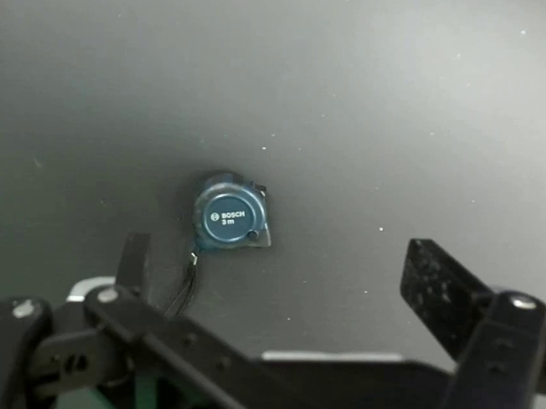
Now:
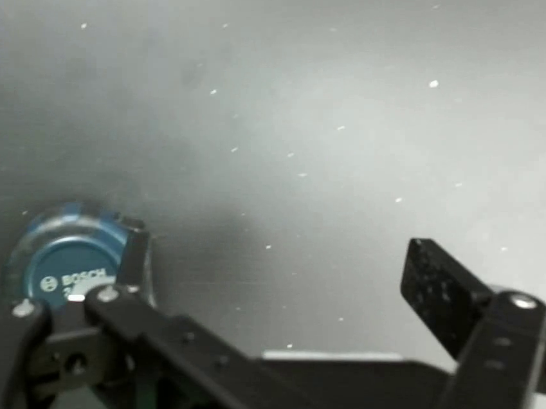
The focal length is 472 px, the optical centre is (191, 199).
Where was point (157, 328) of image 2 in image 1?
on the gripper
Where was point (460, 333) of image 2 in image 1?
on the gripper
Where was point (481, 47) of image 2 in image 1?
[412, 205]
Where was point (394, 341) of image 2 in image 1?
hidden
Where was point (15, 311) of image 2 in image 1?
on the gripper
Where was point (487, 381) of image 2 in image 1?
on the gripper
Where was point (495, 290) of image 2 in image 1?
on the gripper
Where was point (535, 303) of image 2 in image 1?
on the gripper
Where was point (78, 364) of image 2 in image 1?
on the gripper
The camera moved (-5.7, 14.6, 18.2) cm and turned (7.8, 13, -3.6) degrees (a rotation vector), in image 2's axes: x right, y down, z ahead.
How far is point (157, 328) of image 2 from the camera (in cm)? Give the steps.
Same point in image 1: it moves with the camera, so can't triangulate
Depth by eye ≈ 9.5 cm
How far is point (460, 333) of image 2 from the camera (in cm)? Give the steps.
Same point in image 1: it moves with the camera, so can't triangulate
Depth by eye ≈ 12.9 cm
